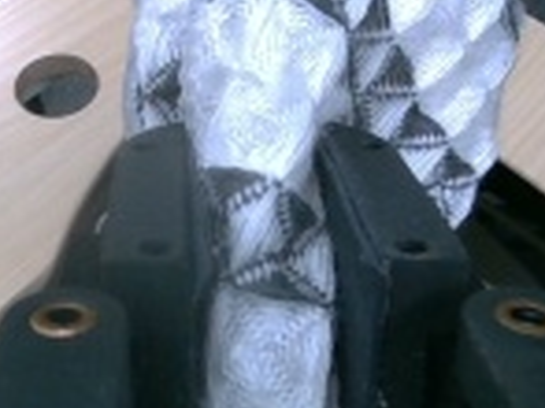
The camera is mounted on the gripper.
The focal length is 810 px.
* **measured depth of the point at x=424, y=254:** 76 millimeters.
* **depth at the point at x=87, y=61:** 468 millimeters.
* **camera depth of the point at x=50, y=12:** 486 millimeters.
